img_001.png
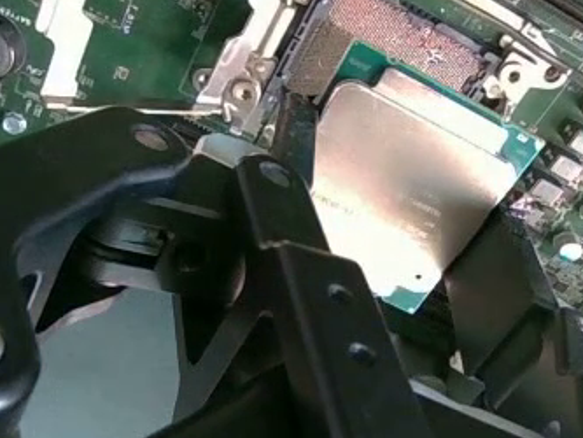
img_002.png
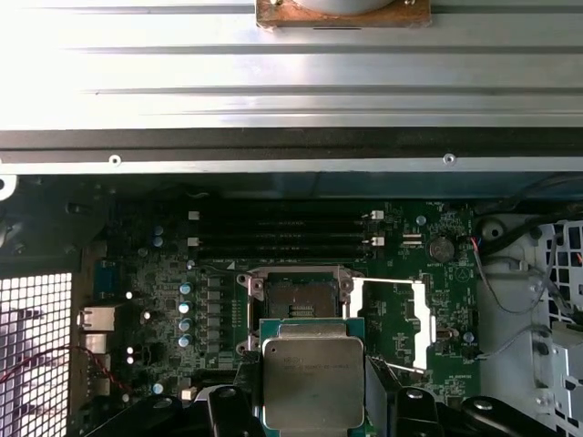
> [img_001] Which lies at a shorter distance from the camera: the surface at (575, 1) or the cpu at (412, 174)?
The cpu at (412, 174).
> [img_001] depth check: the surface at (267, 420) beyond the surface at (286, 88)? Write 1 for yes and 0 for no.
0
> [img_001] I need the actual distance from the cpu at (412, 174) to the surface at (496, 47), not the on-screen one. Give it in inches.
3.4 inches.
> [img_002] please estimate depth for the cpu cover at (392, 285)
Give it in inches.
11.5 inches.
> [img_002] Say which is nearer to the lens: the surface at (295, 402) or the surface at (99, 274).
The surface at (295, 402).
